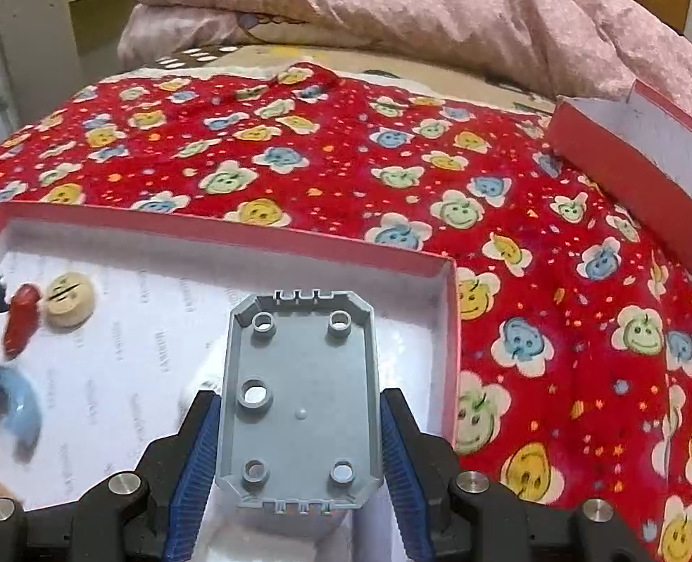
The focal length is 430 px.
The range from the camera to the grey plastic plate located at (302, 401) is 117 mm.
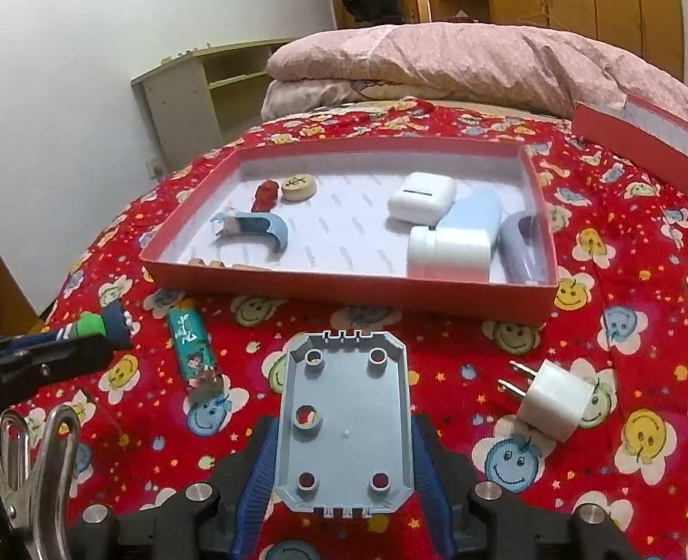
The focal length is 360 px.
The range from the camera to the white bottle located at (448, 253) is 179 mm.
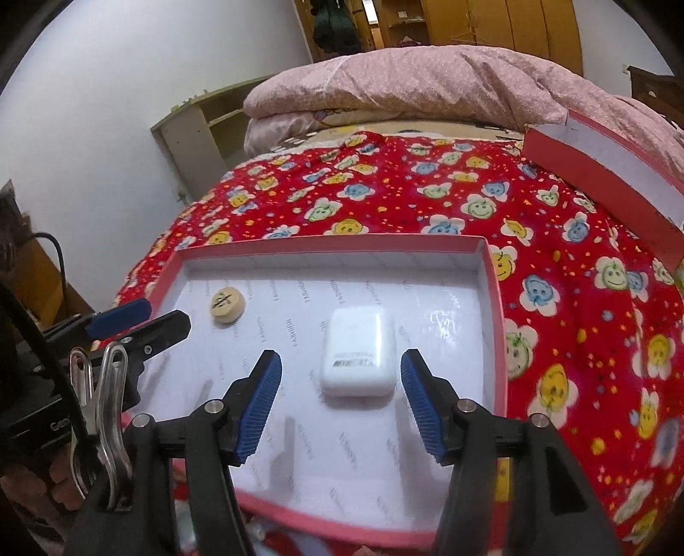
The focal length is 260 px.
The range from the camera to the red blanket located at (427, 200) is 248 mm.
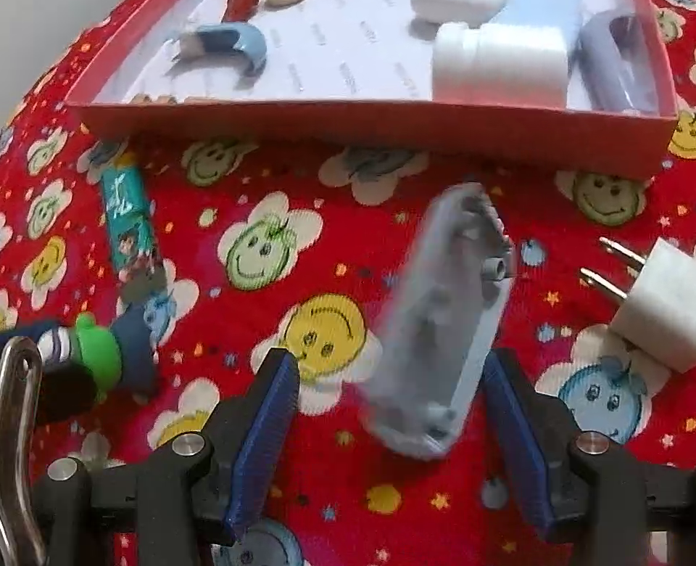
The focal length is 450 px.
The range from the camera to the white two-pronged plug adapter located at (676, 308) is 90 mm.
